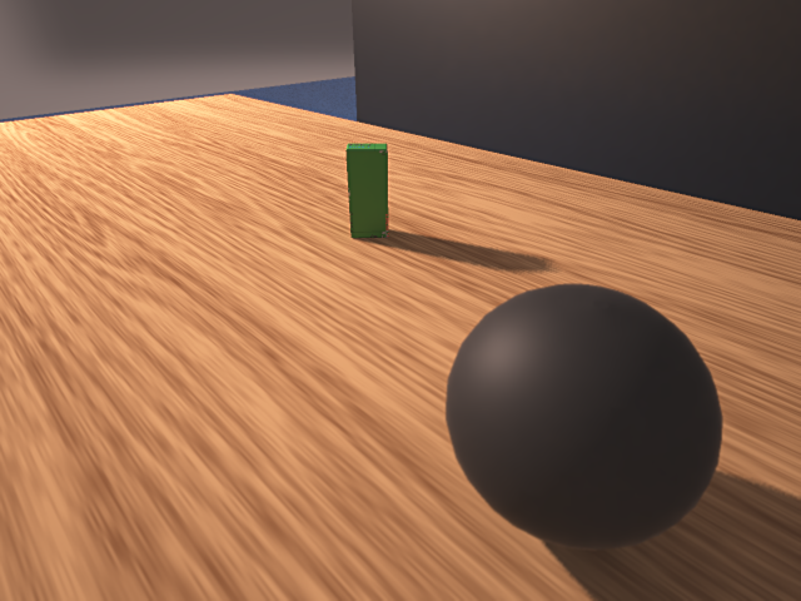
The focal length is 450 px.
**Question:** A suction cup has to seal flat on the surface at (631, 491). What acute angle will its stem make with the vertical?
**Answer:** Approx. 76°.

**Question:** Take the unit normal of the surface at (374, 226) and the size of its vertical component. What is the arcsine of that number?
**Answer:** Approx. 0°.

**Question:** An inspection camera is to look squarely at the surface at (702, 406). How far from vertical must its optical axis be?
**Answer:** Approx. 50°.

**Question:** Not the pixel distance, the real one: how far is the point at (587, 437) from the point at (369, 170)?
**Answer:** Approx. 0.210 meters.

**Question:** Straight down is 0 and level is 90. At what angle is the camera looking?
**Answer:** Approx. 57°.

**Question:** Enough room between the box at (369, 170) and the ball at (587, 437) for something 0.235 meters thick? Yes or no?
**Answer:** No.

